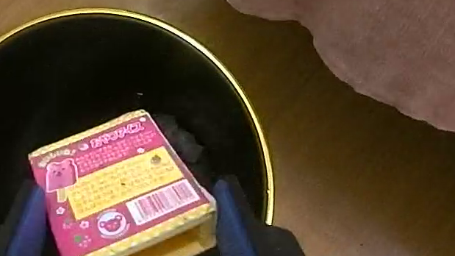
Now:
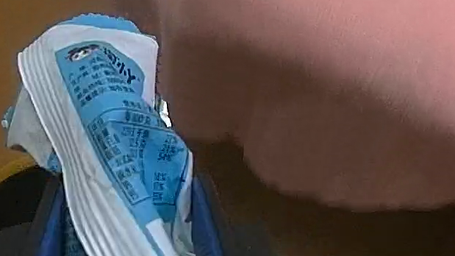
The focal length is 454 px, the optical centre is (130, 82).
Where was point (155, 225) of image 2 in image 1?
moved
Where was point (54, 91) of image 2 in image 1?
moved
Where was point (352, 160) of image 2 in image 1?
out of view
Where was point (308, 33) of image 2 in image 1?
out of view
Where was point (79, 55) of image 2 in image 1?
moved
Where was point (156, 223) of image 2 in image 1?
moved
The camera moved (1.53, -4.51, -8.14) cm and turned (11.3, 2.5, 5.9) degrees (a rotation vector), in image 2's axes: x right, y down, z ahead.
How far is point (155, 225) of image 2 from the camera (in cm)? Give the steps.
Same point in image 1: it moved, so can't triangulate
Depth ~ 9.0 cm
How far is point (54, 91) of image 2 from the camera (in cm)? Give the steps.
Same point in image 1: it moved, so can't triangulate
Depth ~ 11.5 cm
